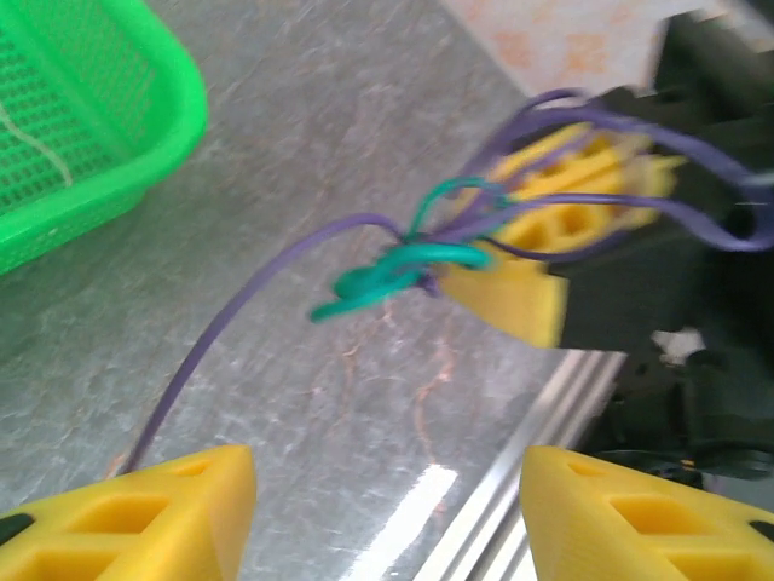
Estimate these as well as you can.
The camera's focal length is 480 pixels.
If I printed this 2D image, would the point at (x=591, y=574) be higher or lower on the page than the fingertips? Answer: Lower
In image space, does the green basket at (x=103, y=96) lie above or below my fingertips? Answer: Above
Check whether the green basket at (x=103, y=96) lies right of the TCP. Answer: No
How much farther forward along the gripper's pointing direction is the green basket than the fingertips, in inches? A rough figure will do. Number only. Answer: 11
